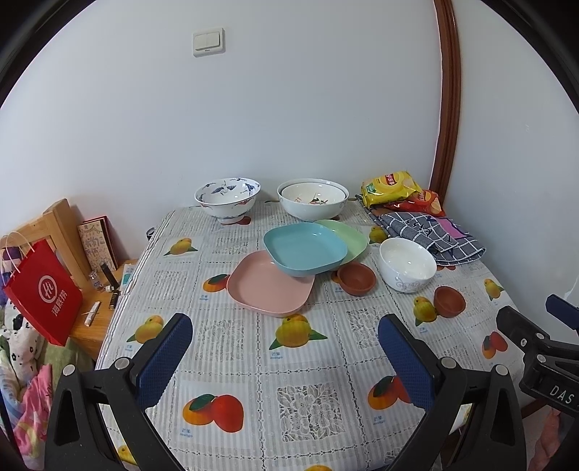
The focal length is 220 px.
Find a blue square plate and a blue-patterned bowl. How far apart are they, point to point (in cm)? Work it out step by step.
Blue square plate: pixel (304, 249), depth ≈ 42.6 cm
Blue-patterned bowl: pixel (232, 190), depth ≈ 63.5 cm
Offset in the image plane ≈ 26.6 cm
Depth offset = 63.5 − 42.6 = 20.9 cm
Total distance = √(offset in the image plane² + depth offset²) = √(26.6² + 20.9²) = 33.8 cm
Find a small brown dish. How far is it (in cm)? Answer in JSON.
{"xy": [449, 301], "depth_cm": 33.7}
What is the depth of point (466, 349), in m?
0.26
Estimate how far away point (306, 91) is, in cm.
51.6
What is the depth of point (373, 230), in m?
0.54
